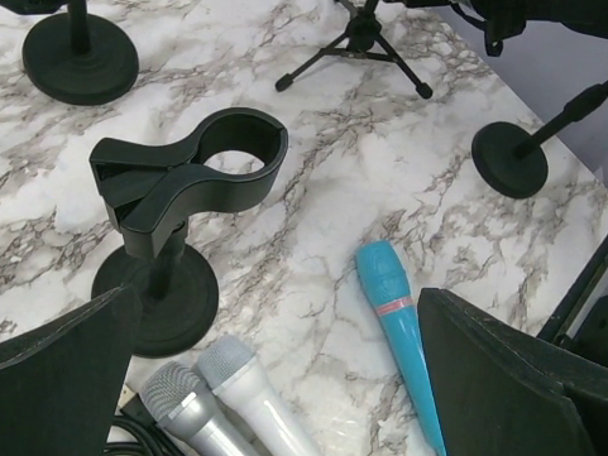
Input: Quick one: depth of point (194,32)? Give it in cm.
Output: It's 57.8 cm away.
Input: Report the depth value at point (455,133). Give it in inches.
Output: Maybe 25.5 in.
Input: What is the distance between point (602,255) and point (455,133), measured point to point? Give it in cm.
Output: Estimated: 25.3 cm.
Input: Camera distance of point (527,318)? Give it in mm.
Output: Around 565 mm.
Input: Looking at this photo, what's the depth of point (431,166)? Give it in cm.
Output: The depth is 61.1 cm.
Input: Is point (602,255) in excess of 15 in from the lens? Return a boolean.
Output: True
